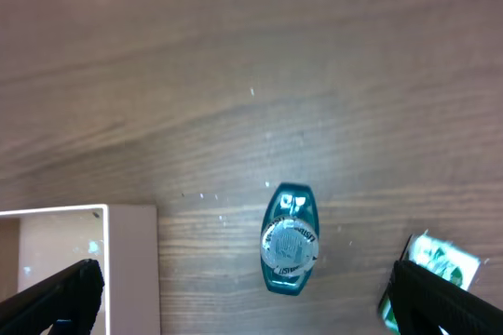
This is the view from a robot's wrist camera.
Operator check: the box at x=13, y=247 left or right of TCP?
(A) right
(B) left
Answer:
(B) left
Operator check: the bottle left or right of TCP?
(A) left
(B) right
Answer:
(B) right
Where along the depth axis is the bottle, counting from the camera?
(A) 16.0 centimetres
(B) 49.6 centimetres
(C) 34.0 centimetres
(D) 23.4 centimetres
Answer:
(A) 16.0 centimetres
